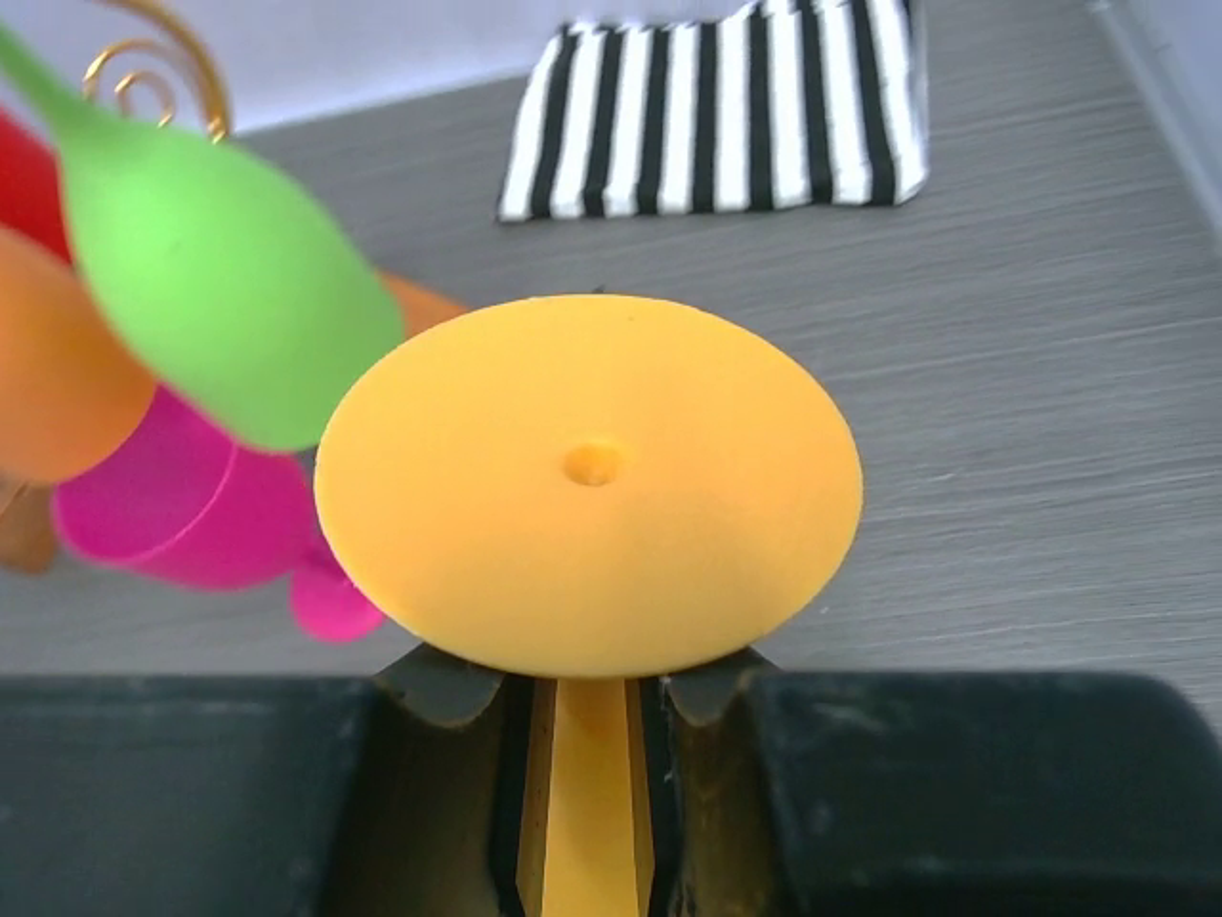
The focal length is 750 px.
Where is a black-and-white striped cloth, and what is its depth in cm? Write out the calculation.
Position in the image: (787, 104)
Endpoints: (518, 115), (924, 99)
Size in pixels = √((924 - 518)² + (115 - 99)²) = 406 px
Physical size ≈ 28.9 cm
Depth = focal length × physical size / size in pixels = 750 × 28.9 / 406 = 53.4 cm
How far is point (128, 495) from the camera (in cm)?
31.4
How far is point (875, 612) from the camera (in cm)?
37.9
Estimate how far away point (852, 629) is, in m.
0.377
